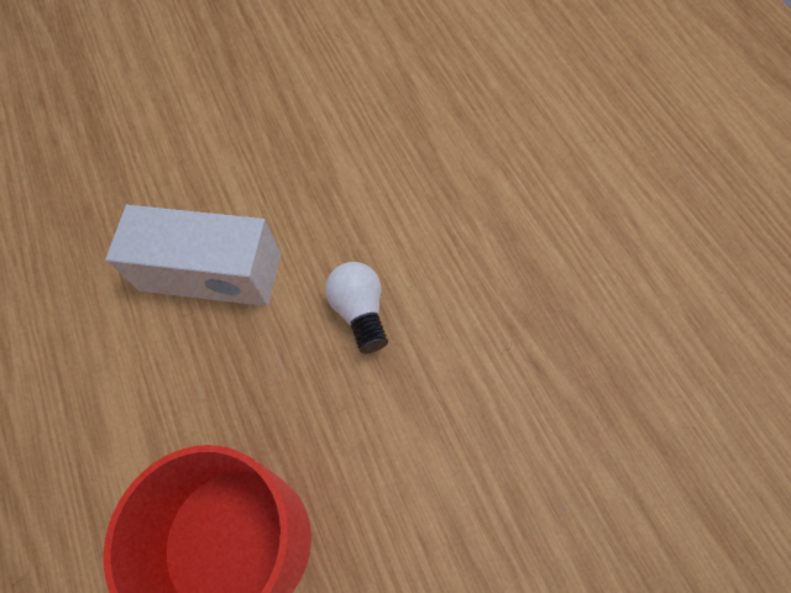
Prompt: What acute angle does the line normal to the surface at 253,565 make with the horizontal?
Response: 90 degrees.

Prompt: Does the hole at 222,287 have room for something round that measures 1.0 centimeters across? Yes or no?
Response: Yes.

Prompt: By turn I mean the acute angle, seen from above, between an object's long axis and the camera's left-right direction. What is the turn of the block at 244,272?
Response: 8 degrees.

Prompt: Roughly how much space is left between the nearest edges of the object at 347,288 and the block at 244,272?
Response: 2.9 centimeters.

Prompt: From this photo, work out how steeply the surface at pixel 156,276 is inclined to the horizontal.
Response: 90 degrees.

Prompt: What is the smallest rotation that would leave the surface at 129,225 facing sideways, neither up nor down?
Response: 90 degrees.

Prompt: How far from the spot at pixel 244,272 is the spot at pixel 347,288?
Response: 4.5 centimeters.

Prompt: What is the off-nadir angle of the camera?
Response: 24 degrees.

